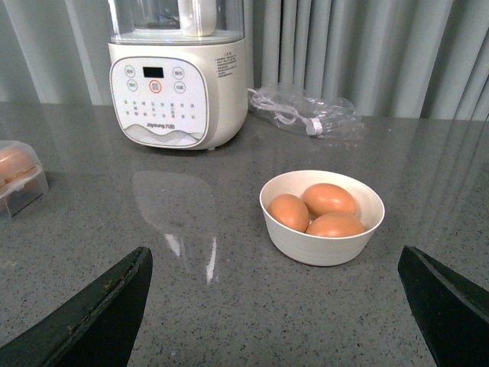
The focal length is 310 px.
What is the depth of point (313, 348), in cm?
21.5
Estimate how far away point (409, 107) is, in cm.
66.4
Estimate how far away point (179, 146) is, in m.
0.46
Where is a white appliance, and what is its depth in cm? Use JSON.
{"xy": [179, 89], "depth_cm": 42.1}
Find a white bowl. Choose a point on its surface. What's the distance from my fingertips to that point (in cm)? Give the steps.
Where the fingertips would meet: at (269, 255), depth ≈ 10.0 cm
White bowl: at (313, 250), depth ≈ 26.3 cm
Forward = object depth - fingertip depth = 26.3 - 10.0 = 16.3 cm
Right of the fingertips ≈ 5.1 cm
Down from the fingertips ≈ 3.2 cm
Straight-line distance = sqrt(forward^2 + right^2 + down^2) = sqrt(16.3^2 + 5.1^2 + 3.2^2) = 17.4 cm
